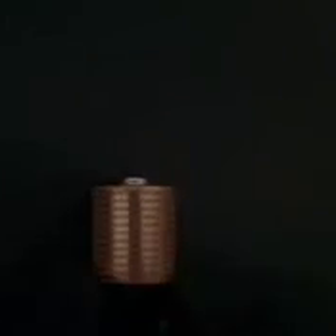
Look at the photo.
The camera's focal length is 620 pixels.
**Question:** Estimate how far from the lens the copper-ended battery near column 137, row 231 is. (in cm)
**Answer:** 9.7

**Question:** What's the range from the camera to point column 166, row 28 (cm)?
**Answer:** 11.2

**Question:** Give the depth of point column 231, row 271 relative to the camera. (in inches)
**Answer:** 4.4

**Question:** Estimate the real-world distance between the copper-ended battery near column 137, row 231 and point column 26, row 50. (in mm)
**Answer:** 37

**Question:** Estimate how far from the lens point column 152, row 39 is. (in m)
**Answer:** 0.112

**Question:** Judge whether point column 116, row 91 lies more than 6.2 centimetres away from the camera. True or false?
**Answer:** true

